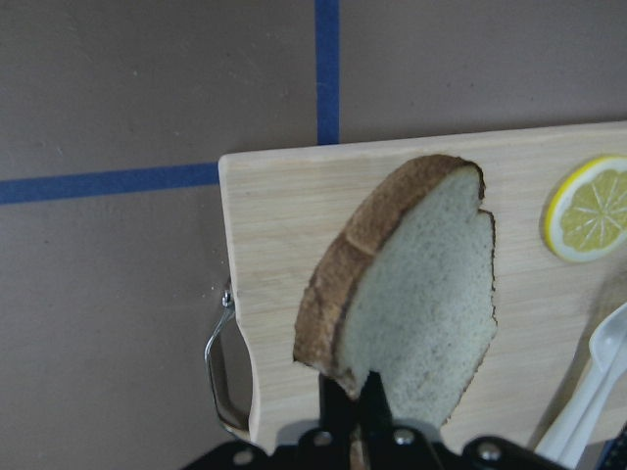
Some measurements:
[request] Estimate depth: pixel (x=18, y=114). [inches]
[reply] 6.7 in
[request] Checking: how far is pixel (x=228, y=328) from pixel (x=43, y=319)? [inches]
[reply] 3.3 in
[request] Say which is more distant from the camera: pixel (x=228, y=328) or pixel (x=304, y=200).
[reply] pixel (x=228, y=328)
[request] Checking: how far is pixel (x=562, y=242) from my camera right now? [inches]
[reply] 9.2 in
[request] What's the z-distance of pixel (x=530, y=151) from the camera? [inches]
[reply] 8.3 in
[request] How far does the camera sit from pixel (x=43, y=319)? [inches]
[reply] 8.2 in
